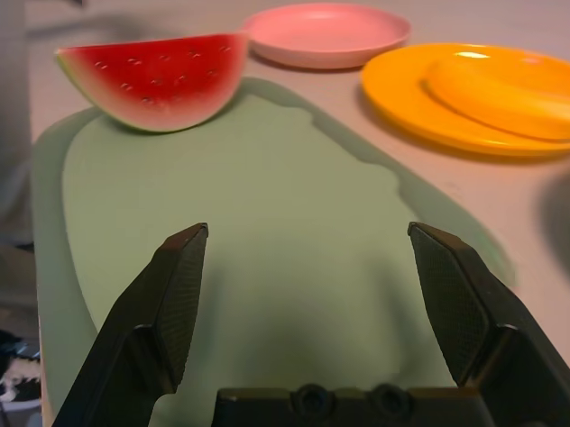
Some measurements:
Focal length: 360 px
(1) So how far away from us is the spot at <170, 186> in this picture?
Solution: I'd estimate 21.4 centimetres.
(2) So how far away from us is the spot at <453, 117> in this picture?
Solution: I'd estimate 26.4 centimetres.
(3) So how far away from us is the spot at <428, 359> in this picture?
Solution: I'd estimate 13.3 centimetres.
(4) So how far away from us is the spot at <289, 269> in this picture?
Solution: I'd estimate 16.6 centimetres.
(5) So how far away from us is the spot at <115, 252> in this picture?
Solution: I'd estimate 17.6 centimetres.
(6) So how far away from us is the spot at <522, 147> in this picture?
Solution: I'd estimate 21.6 centimetres.
